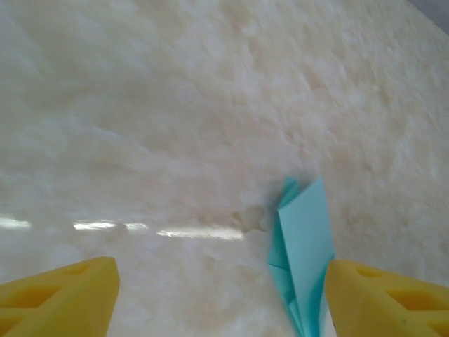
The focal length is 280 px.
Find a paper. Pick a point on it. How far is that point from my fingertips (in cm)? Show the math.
Where the fingertips would meet: pixel (222, 271), depth ≈ 9.4 cm
Paper: pixel (302, 250), depth ≈ 27.1 cm
Ahead = object depth - fingertip depth = 27.1 - 9.4 = 17.7 cm
Right of the fingertips ≈ 8.0 cm
Down from the fingertips ≈ 4.4 cm
Distance = sqrt(ahead^2 + right^2 + down^2) = sqrt(17.7^2 + 8.0^2 + 4.4^2) = 19.9 cm
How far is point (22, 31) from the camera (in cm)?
18.9
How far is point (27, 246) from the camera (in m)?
0.177
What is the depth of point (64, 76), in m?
0.199
